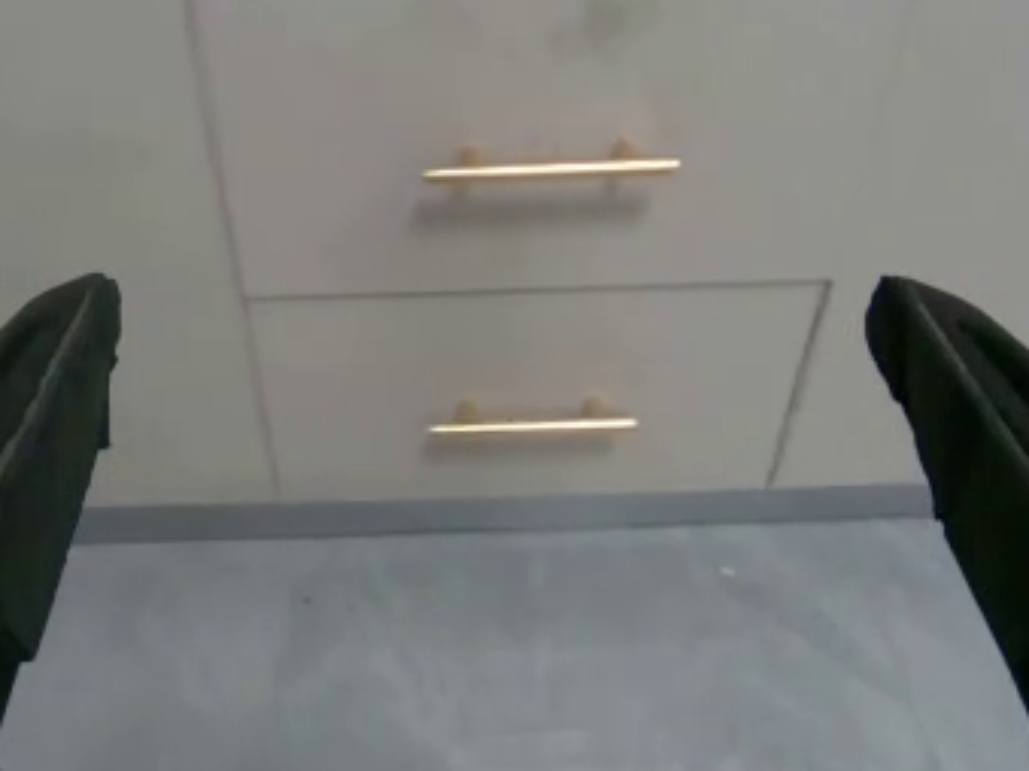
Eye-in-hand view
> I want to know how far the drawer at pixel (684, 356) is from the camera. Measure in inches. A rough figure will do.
28
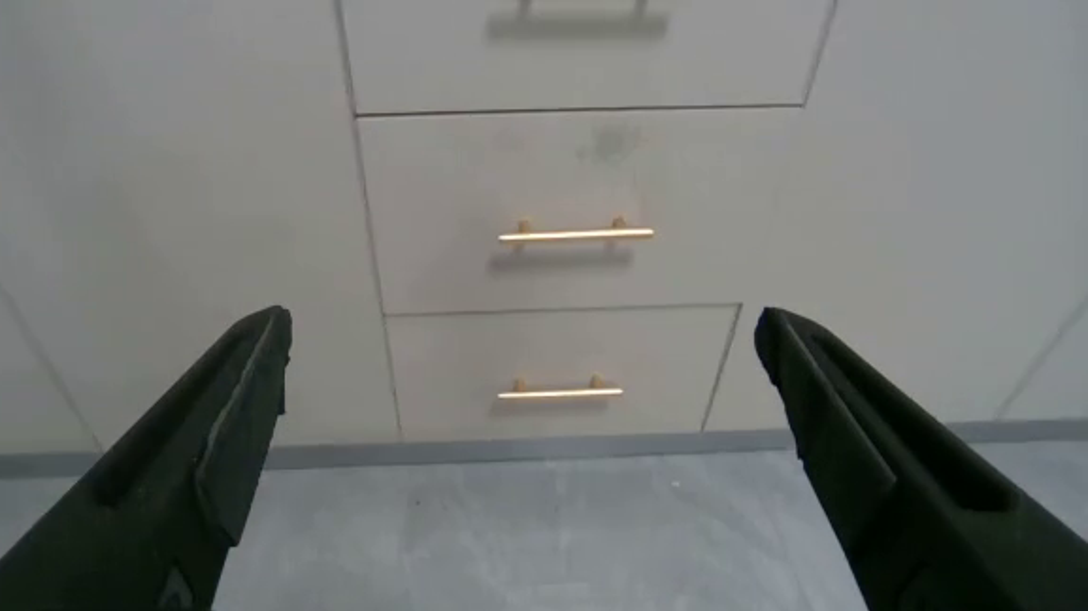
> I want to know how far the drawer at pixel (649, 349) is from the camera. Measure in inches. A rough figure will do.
29
